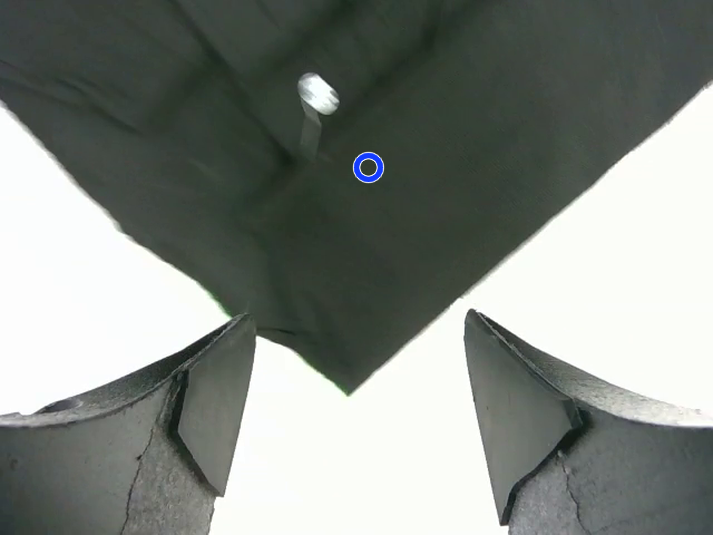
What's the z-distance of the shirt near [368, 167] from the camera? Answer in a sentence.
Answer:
It's 19.7cm away.
